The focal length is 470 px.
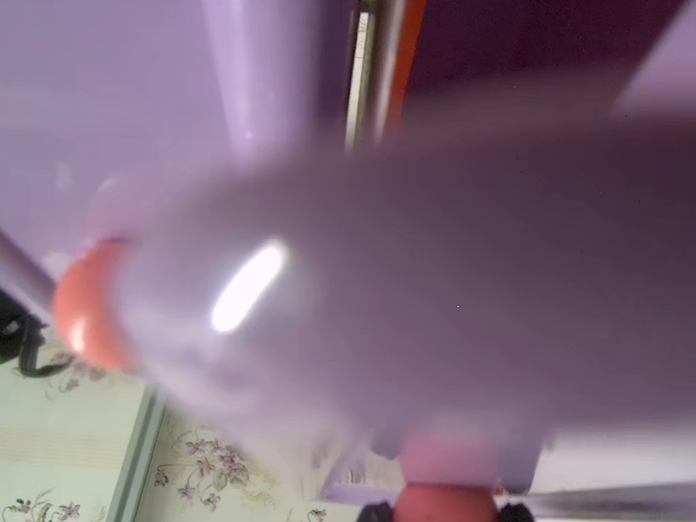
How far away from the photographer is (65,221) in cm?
8.6

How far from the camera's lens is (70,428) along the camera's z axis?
74.0 centimetres

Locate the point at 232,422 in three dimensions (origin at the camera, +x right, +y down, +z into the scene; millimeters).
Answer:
(-19, 26, 87)

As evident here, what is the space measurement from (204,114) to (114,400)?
2.582ft

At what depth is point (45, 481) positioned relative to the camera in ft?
2.342

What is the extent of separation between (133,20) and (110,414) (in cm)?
79.1

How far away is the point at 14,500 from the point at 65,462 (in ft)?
0.207

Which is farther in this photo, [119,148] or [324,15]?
[119,148]

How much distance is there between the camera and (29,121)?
0.228ft

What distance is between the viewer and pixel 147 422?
0.716m

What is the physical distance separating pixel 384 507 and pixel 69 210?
73mm

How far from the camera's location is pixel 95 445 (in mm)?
731

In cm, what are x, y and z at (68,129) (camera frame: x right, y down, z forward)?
(-3.5, -1.6, 6.9)

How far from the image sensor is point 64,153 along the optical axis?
0.239ft

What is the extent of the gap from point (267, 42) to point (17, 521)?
2.729ft

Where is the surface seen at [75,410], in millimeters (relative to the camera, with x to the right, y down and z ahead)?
(-374, 199, 749)

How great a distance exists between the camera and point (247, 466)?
0.728m

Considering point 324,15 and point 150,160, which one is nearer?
point 324,15

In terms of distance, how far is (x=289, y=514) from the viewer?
0.705 meters

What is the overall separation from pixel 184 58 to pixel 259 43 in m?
0.011
